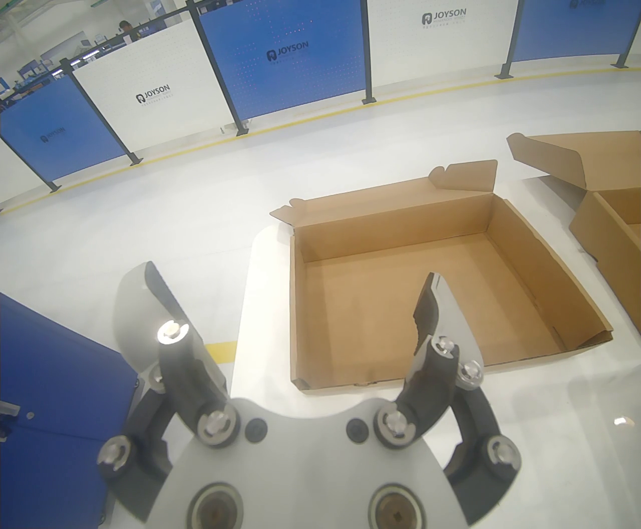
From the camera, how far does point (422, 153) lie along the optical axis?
1795 millimetres

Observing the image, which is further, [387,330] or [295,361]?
[387,330]

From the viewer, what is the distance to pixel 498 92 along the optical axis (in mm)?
2188

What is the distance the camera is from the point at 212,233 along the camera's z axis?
1.742 metres

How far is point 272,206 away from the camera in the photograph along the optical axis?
5.853 feet

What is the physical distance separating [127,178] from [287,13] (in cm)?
241.9

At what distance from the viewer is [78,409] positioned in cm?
79.0

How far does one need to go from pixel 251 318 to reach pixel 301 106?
309.4 cm

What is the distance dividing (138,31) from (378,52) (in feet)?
7.562

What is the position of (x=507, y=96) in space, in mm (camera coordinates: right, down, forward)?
(1867, -1598, 2104)

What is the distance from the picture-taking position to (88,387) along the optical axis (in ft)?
2.740

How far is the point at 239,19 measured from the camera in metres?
1.996

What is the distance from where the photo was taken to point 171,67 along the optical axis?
227.6cm

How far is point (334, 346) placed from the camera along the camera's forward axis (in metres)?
0.318

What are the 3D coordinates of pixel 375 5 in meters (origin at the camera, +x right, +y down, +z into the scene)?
(0.580, -2.282, 1.939)

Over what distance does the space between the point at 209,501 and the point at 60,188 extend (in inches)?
188.74

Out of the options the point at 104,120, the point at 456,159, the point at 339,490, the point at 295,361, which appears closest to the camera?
the point at 339,490

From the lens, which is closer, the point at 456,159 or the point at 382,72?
the point at 456,159

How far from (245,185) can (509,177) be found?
6.252ft

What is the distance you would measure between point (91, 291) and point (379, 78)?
127.98 inches

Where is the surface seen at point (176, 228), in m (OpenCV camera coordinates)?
(-1.058, -0.290, 1.877)

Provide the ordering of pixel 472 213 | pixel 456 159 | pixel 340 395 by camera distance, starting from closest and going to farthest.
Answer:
1. pixel 340 395
2. pixel 472 213
3. pixel 456 159

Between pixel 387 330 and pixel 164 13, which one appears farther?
pixel 164 13
